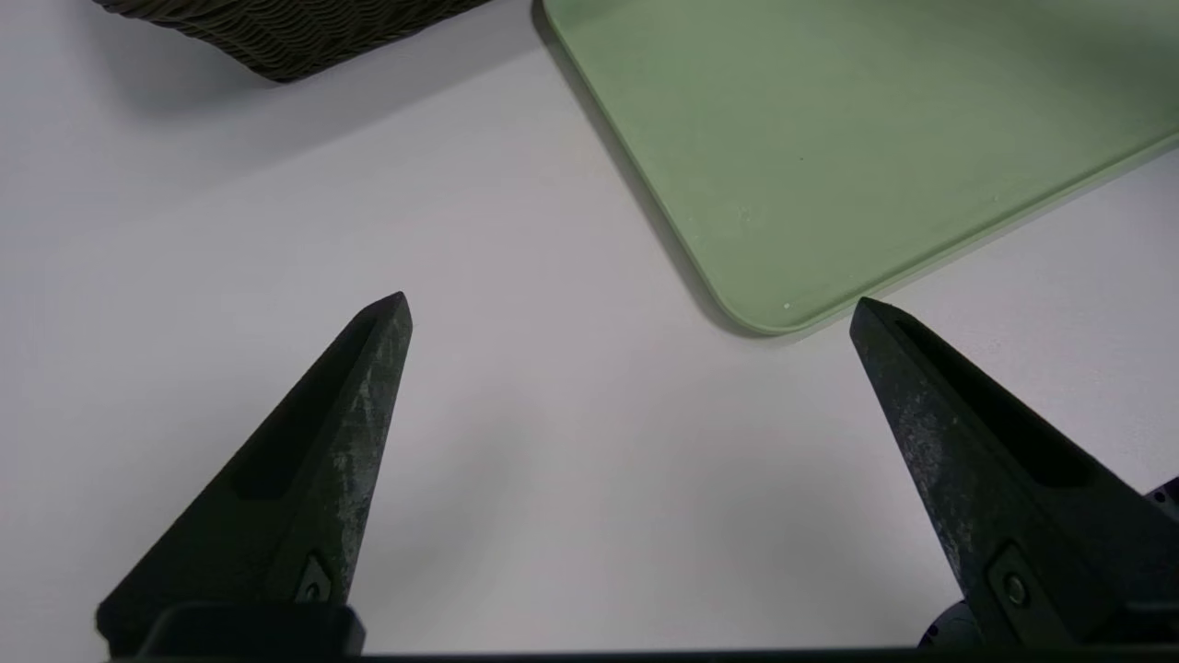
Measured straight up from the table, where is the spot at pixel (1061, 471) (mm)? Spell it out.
two hundred eleven millimetres
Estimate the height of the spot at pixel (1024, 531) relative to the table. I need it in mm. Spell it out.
two hundred twelve millimetres
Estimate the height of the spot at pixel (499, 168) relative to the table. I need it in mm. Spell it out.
zero millimetres
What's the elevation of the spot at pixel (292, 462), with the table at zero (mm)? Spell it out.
two hundred nineteen millimetres
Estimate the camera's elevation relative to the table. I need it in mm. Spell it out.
two hundred ninety-four millimetres
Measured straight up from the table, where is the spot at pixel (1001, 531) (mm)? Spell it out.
two hundred seven millimetres
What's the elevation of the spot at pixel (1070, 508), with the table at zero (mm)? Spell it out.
two hundred sixteen millimetres
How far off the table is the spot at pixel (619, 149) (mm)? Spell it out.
zero millimetres
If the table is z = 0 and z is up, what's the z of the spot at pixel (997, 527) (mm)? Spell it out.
two hundred six millimetres
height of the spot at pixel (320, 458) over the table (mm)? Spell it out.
two hundred seventeen millimetres
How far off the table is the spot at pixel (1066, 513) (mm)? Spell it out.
two hundred seventeen millimetres
